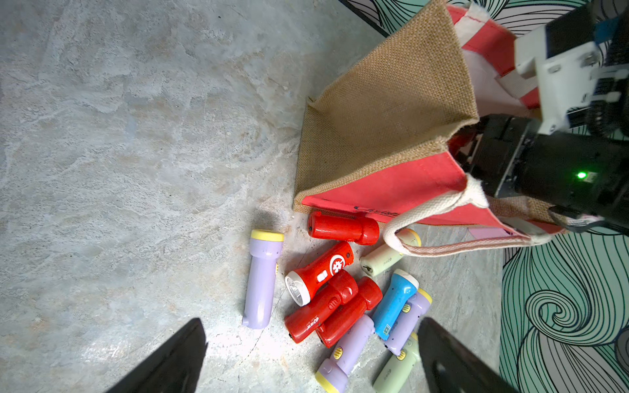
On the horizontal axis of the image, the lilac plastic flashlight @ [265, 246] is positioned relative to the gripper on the left.
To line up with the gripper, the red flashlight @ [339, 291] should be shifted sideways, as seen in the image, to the left.
